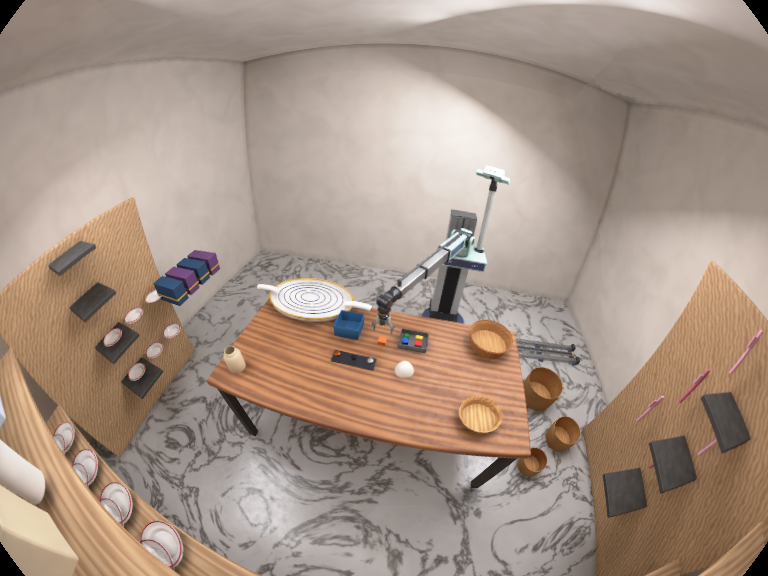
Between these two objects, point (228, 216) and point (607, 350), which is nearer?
point (607, 350)

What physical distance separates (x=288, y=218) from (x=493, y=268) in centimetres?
285.4

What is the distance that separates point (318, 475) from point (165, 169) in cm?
301.2

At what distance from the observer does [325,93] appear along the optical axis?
2.567 meters

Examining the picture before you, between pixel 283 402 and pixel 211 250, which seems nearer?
pixel 283 402

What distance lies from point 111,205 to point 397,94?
116.92 inches

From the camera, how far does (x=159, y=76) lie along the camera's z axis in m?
1.413

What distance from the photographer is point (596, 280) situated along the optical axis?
2.698 metres

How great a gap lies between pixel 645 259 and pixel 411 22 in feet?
9.611

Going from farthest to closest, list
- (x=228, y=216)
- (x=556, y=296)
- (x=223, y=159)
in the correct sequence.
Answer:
(x=556, y=296)
(x=228, y=216)
(x=223, y=159)

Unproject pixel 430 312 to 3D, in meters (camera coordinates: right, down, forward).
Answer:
(0.460, 0.243, 2.714)

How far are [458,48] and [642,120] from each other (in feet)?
6.952

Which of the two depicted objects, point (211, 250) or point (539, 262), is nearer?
point (211, 250)

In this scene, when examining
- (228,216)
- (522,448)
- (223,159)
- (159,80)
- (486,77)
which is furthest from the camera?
(228,216)

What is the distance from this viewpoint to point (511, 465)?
166.8 centimetres

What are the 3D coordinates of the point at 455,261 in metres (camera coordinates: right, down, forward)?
(0.557, -0.206, 2.106)

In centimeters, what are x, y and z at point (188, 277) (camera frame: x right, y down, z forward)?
(-146.5, -7.9, 172.2)

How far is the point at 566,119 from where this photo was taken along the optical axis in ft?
7.066

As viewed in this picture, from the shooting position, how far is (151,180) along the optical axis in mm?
1820

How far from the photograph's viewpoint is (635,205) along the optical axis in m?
1.957

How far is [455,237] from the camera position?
1.940 m

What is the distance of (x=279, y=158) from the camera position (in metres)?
3.132

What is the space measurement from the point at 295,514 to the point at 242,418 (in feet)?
2.487
